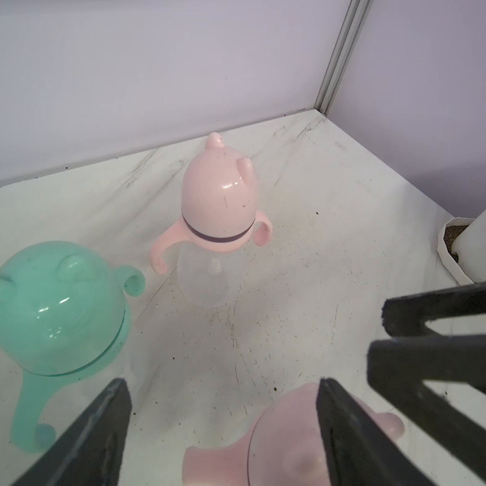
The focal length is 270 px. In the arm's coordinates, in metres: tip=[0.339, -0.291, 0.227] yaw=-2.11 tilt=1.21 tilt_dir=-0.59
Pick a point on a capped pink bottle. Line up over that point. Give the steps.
Capped pink bottle: at (218, 201)
Where the gripper would land: (198, 461)
Gap right in the picture ≈ -0.004 m
Gap up in the picture ≈ 0.132 m
Picture right, in the arm's axes = (cos(yaw), sin(yaw)) = (cos(-2.11), sin(-2.11)) = (-0.513, -0.858)
Picture up, in the arm's axes = (-sin(yaw), cos(yaw)) = (0.858, -0.513)
Move = gap right × picture right + gap up × picture up = -0.004 × (-0.513, -0.858) + 0.132 × (0.858, -0.513) = (0.115, -0.064) m
New position = tip + move = (0.339, -0.291) + (0.115, -0.064) = (0.454, -0.355) m
Length of the move = √(0.115² + (-0.064)²) = 0.132 m
Lined up before moving (within 0.02 m)? 0.132 ≥ 0.02, so no
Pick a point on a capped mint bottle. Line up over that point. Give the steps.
Capped mint bottle: at (57, 302)
Where the gripper would land: (198, 461)
Gap right in the picture ≈ -0.083 m
Gap up in the picture ≈ 0.043 m
Picture right, in the arm's axes = (cos(yaw), sin(yaw)) = (cos(-2.11), sin(-2.11)) = (-0.513, -0.858)
Picture up, in the arm's axes = (-sin(yaw), cos(yaw)) = (0.858, -0.513)
Move = gap right × picture right + gap up × picture up = -0.083 × (-0.513, -0.858) + 0.043 × (0.858, -0.513) = (0.079, 0.049) m
New position = tip + move = (0.339, -0.291) + (0.079, 0.049) = (0.418, -0.242) m
Length of the move = √(0.079² + 0.049²) = 0.093 m
Lined up before moving (within 0.02 m)? 0.093 ≥ 0.02, so no
